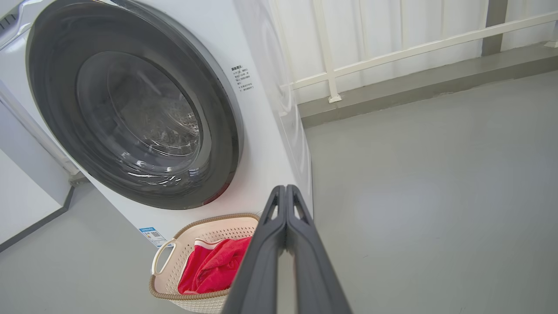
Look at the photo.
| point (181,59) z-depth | 36 centimetres. |
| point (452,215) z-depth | 53 centimetres. |
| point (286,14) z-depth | 111 centimetres. |
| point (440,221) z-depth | 53 centimetres. |
